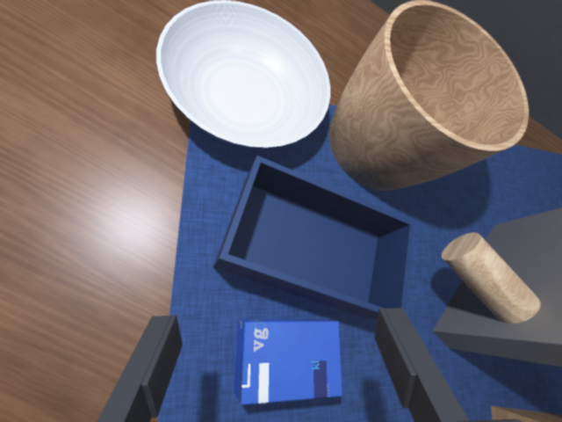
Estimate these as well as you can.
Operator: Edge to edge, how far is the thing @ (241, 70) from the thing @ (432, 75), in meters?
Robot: about 0.011 m
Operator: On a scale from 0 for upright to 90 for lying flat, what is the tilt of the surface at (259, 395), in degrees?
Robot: about 90°
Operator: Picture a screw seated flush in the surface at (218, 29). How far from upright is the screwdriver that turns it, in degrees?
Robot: about 47°
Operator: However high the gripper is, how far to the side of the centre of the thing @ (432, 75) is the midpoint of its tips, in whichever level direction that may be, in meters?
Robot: about 0.239 m
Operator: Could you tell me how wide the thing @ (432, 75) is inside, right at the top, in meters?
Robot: about 0.133 m
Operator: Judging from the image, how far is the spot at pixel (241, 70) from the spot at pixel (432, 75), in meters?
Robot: about 0.203 m
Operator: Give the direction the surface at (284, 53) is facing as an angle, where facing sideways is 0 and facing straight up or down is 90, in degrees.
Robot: about 44°
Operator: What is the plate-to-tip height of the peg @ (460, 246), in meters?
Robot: about 0.068 m
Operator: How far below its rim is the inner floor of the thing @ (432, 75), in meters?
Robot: about 0.114 m
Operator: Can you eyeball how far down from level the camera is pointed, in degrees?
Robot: about 65°
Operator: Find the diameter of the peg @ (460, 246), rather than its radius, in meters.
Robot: about 0.033 m
